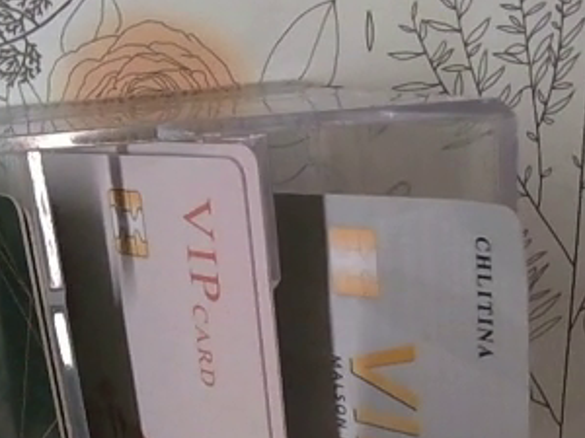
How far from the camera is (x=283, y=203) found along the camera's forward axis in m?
0.121

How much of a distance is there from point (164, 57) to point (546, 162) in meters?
0.085

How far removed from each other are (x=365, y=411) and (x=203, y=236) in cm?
3.9

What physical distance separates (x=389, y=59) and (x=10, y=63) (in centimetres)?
7.8

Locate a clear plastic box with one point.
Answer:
(188, 131)

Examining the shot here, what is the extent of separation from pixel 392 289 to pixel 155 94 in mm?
73

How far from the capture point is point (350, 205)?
11.6 cm

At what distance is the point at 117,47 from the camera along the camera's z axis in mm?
158

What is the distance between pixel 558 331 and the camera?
17.6cm

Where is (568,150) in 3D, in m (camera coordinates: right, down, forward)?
(0.060, -0.015, 0.167)

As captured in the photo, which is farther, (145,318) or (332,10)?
(332,10)

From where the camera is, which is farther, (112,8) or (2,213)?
(112,8)

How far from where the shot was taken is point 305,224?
121mm

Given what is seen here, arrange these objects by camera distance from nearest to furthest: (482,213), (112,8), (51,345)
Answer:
(482,213), (51,345), (112,8)

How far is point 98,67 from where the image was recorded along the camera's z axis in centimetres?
15.8

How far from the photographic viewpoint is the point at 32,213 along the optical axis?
0.395ft

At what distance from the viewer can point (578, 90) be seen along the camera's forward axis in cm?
16.5

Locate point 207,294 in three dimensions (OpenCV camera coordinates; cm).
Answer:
(-1.3, 1.2, 11.8)
